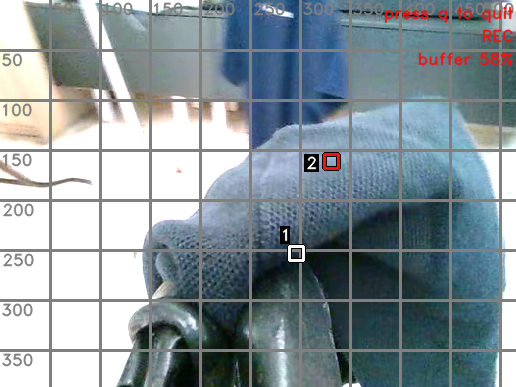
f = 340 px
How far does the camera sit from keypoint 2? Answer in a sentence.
Relative to the camera, keypoint 2 sits at a depth of 7.3cm.
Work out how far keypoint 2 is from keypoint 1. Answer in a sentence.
A string stretched from keypoint 2 to keypoint 1 would measure 2.2cm.
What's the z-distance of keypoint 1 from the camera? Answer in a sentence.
Keypoint 1 sits 6.5cm from the camera.
